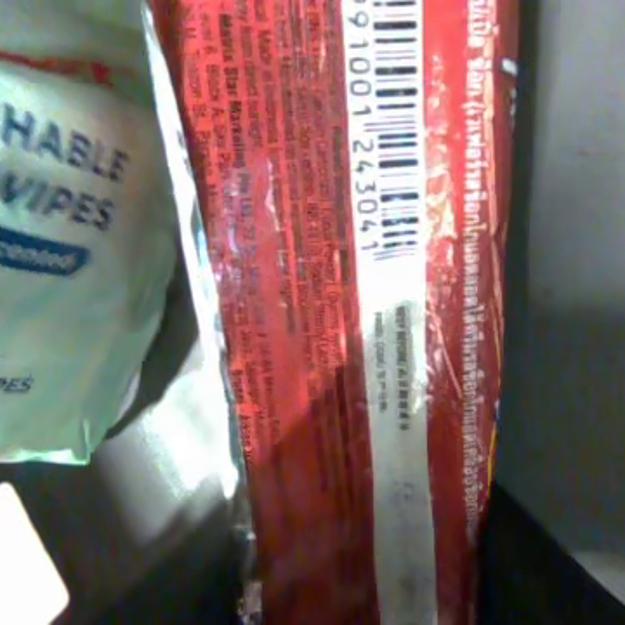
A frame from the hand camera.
Q: In its own camera frame, must the tool tip rise or drop to point straight at the red packet at pixel 363,349?
A: up
